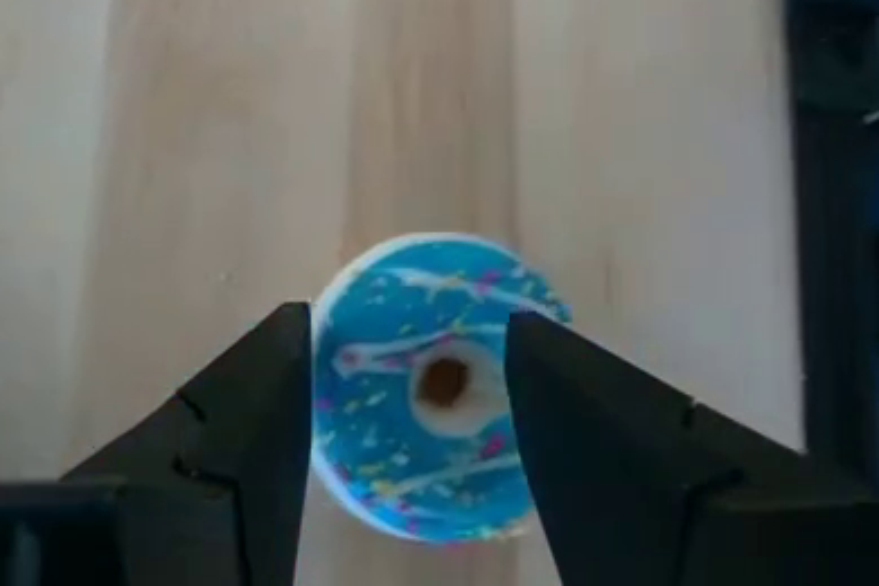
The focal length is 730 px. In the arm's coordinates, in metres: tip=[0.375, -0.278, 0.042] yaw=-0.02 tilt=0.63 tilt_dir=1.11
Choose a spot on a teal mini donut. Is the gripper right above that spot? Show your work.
Teal mini donut: at (431, 391)
Spot straight below the gripper: (420, 338)
Gap right in the image ~ 0.002 m
Gap up in the image ~ -0.008 m
Image right, in the arm's axes = (cos(yaw), sin(yaw)) = (cos(-0.02), sin(-0.02)) = (1.000, -0.020)
Image up, in the arm's axes = (-sin(yaw), cos(yaw)) = (0.020, 1.000)
Move = gap right * image right + gap up * image up = 0.002 * (1.000, -0.020) + (-0.008) * (0.020, 1.000) = (0.002, -0.008) m
New position = tip + move = (0.375, -0.278) + (0.002, -0.008) = (0.377, -0.286) m
Distance to move = sqrt(0.002**2 + (-0.008)**2) = 0.008 m
Lined up (within 0.02 m)? 0.008 < 0.02, so yes
